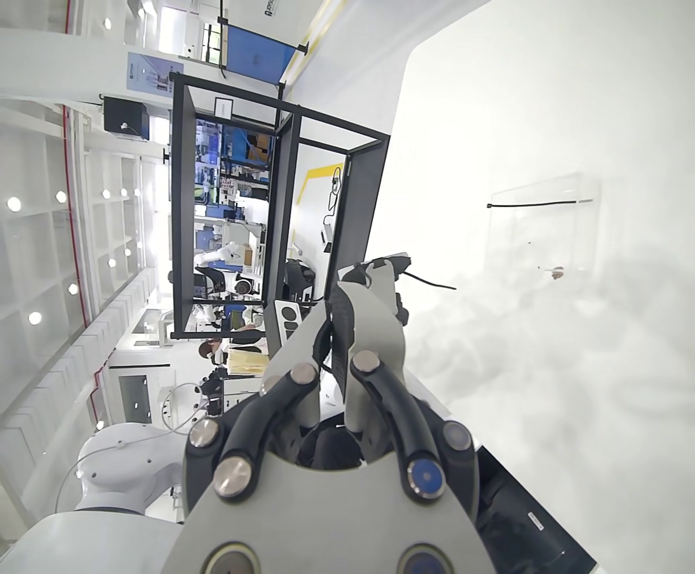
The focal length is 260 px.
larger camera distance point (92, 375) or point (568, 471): Point (92, 375).
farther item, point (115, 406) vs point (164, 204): Point (164, 204).
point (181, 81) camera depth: 68 centimetres.
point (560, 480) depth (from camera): 26 centimetres.
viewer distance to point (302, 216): 328 centimetres.
